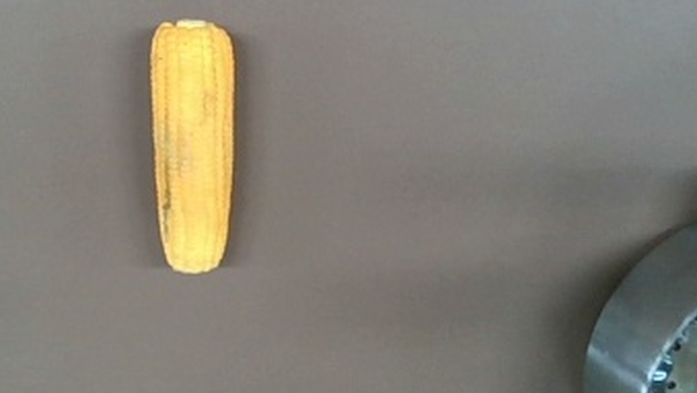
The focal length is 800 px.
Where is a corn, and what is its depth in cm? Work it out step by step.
Position in the image: (190, 48)
Edge pixels: (192, 21), (192, 272)
Apparent size = 272 − 21 = 251 px
True size ≈ 15.4 cm
Depth = focal length × true size ÷ apparent size = 800 × 15.4 ÷ 251 = 49.1 cm
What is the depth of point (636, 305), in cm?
51.2
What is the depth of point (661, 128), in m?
0.53
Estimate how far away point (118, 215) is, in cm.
52.7
